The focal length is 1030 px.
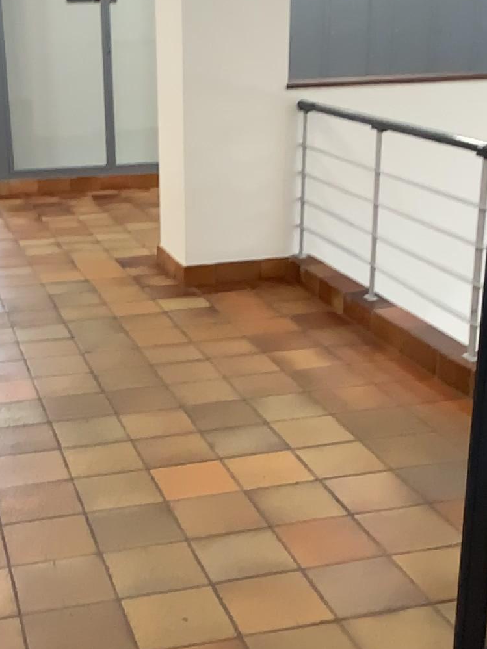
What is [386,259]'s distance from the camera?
4.65m

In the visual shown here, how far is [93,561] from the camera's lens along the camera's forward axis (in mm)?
2821

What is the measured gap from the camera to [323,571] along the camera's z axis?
278cm

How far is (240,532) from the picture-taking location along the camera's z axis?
2.99 metres

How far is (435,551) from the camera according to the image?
289cm

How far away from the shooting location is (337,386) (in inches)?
163

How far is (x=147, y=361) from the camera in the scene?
4402 mm

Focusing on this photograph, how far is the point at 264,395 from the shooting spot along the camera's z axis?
13.2 feet
